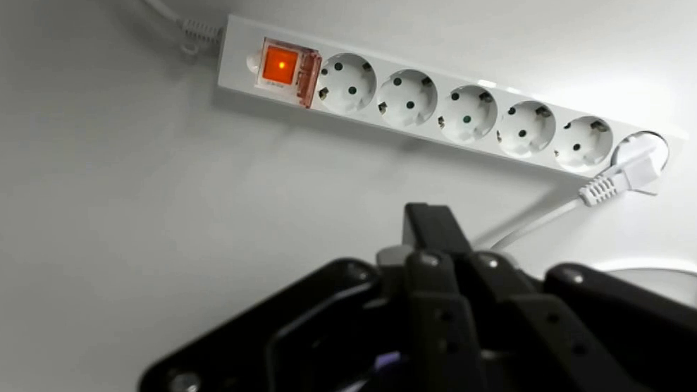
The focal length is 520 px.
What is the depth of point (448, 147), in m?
0.40
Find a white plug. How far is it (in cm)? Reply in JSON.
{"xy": [640, 173], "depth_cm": 35.0}
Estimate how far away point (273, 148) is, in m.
0.40
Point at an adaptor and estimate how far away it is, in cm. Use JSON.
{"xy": [438, 104], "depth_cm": 34.9}
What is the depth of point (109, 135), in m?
0.39
